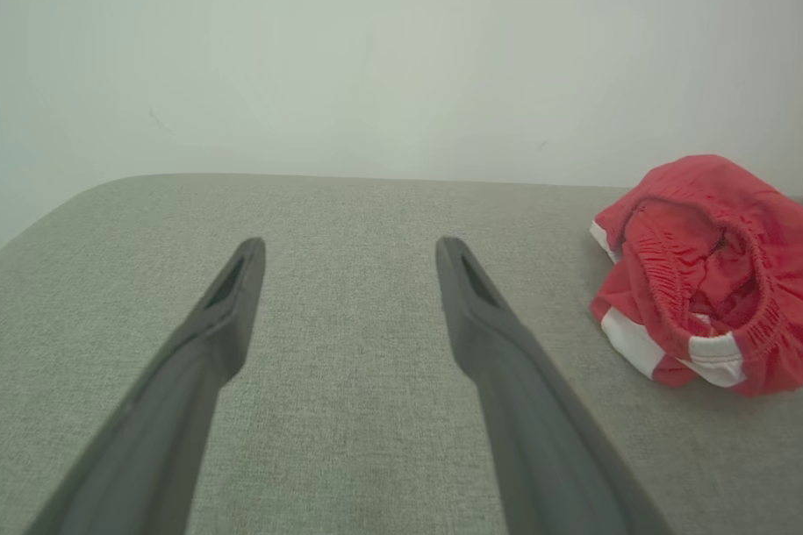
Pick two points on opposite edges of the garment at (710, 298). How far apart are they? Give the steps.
Physical size ≈ 12.5 cm
Opposite edges: (661, 382), (774, 190)
Apparent size = √((774 − 661)² + (382 − 190)²) = 223 px
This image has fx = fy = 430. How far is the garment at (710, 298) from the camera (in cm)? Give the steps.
Distance from the camera = focal length × physical size ÷ apparent size = 430 × 12.5 ÷ 223 = 24.1 cm
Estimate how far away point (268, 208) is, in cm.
41.0
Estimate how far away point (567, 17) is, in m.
0.554
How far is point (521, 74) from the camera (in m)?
0.590
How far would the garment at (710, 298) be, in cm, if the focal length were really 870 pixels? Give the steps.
Distance from the camera = focal length × physical size ÷ apparent size = 870 × 12.5 ÷ 223 = 48.8 cm
